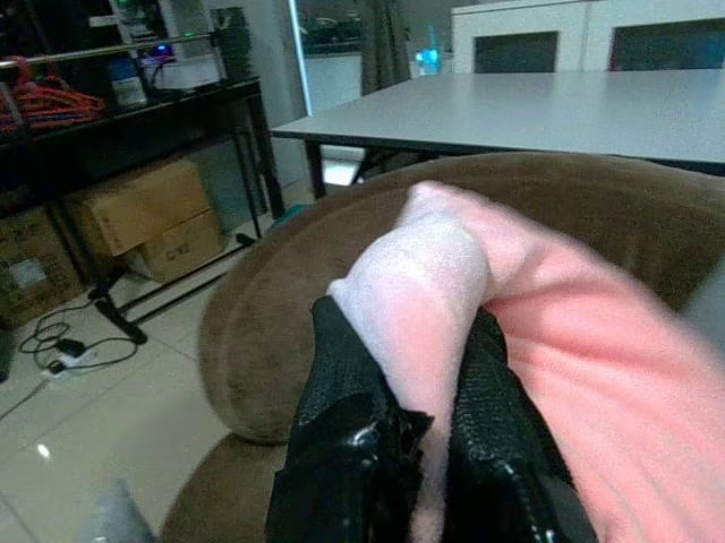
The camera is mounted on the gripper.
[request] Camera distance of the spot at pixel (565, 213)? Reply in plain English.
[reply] 569 mm, roughly.
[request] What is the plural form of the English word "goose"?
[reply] The plural form of "goose" is "geese".
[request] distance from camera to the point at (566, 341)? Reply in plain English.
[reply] I'd estimate 108 mm.
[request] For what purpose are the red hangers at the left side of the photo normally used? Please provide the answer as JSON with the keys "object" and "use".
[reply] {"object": "hangers", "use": "hanging clothes"}
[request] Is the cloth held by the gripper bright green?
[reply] No, the cloth held by the gripper is pink.
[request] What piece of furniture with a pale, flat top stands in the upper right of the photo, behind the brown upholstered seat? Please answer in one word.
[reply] Table
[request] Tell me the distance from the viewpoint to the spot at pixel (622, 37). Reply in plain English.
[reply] The depth is 1085 mm.
